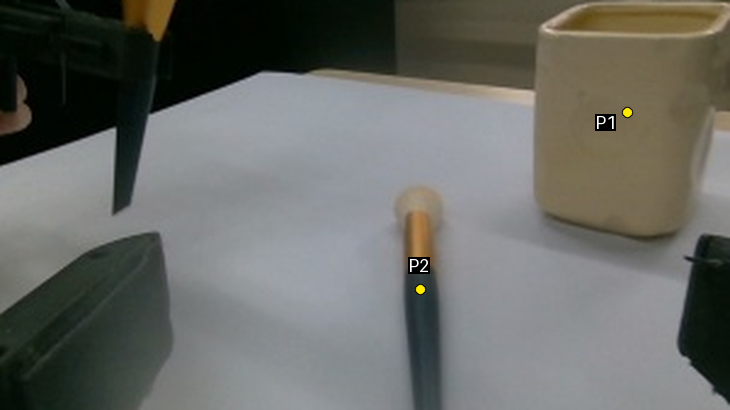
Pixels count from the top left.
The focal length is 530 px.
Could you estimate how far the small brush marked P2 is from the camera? 24.5 centimetres
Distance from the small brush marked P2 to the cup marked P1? 12.9 centimetres
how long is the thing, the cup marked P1 13.2 centimetres
